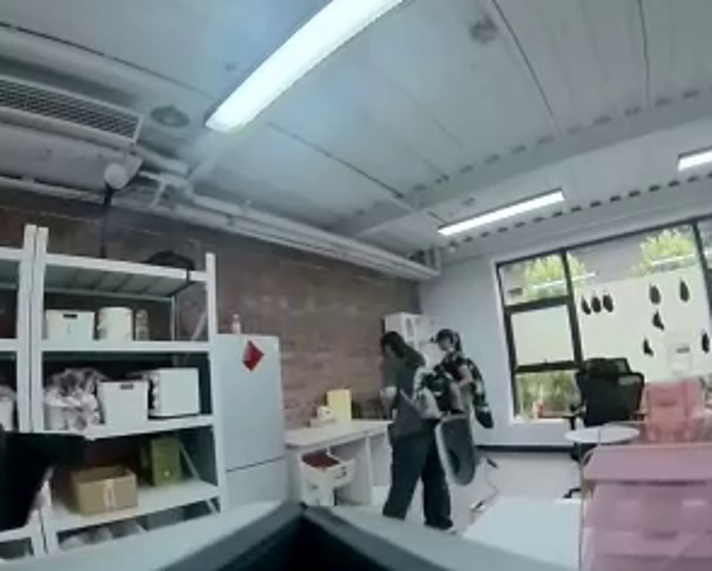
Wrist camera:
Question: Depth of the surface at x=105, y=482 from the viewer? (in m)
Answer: 1.35

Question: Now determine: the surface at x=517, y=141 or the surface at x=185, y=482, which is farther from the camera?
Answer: surface at x=517, y=141

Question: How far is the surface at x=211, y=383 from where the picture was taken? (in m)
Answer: 1.96

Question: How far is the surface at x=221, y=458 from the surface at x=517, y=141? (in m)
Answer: 3.20

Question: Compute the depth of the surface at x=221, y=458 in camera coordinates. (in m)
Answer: 1.88

